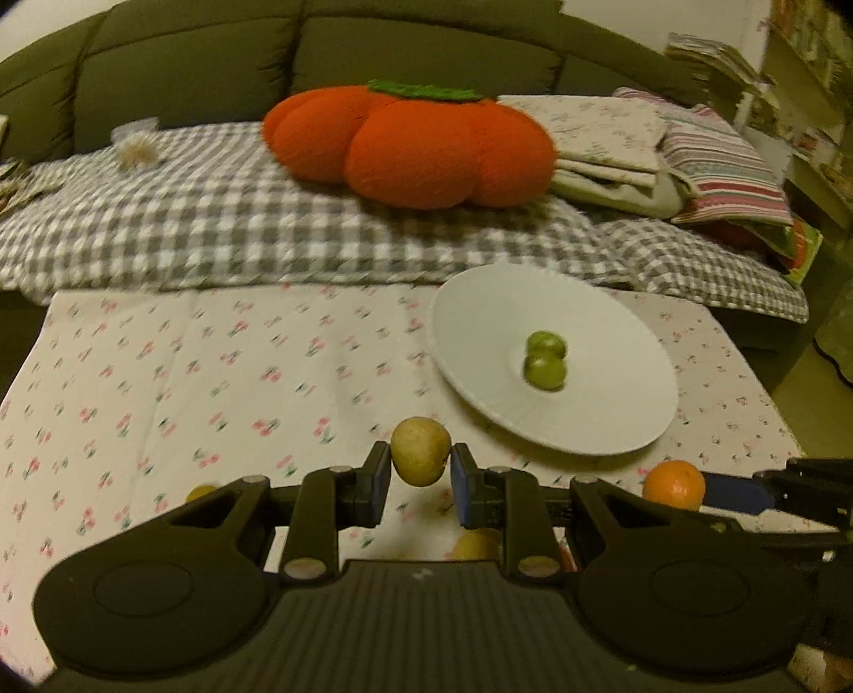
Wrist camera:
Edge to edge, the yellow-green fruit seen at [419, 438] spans 22 mm.
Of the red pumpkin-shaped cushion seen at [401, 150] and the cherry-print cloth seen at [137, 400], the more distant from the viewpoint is the red pumpkin-shaped cushion.
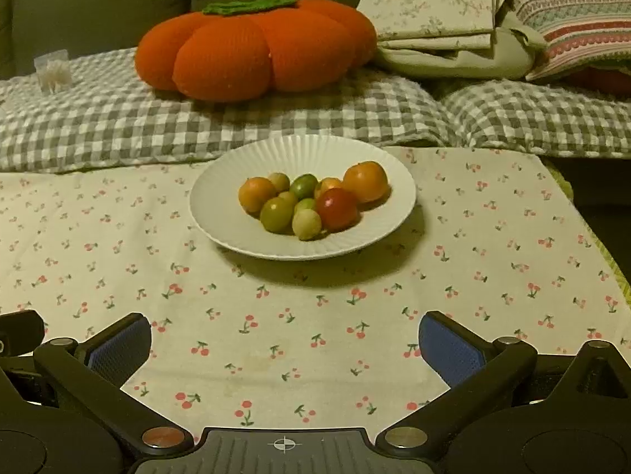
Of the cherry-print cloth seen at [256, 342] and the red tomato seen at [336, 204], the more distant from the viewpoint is the red tomato.
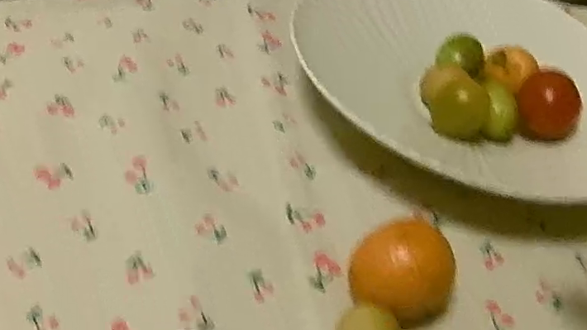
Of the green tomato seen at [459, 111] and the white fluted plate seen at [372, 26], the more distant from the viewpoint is the white fluted plate.
